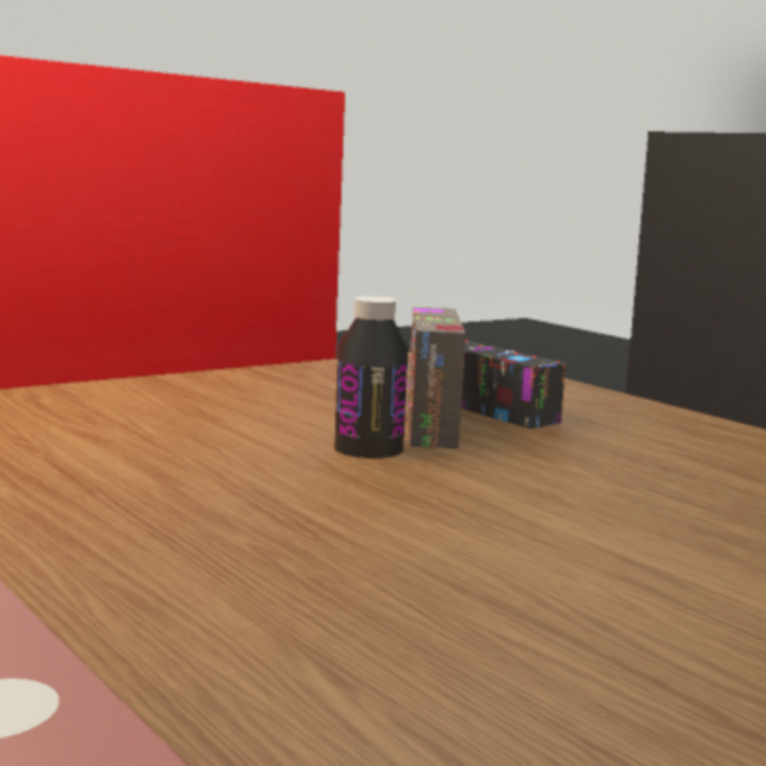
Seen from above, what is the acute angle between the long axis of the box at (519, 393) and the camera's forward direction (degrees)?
40

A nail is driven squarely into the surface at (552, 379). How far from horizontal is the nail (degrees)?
0

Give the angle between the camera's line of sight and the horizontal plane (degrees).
12

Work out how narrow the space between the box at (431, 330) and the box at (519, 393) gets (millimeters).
10

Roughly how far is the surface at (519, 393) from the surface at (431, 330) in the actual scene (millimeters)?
129

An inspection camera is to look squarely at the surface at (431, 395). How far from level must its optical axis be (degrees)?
0

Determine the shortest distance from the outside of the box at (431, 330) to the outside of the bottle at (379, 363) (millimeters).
7

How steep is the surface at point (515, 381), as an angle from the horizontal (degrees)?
90

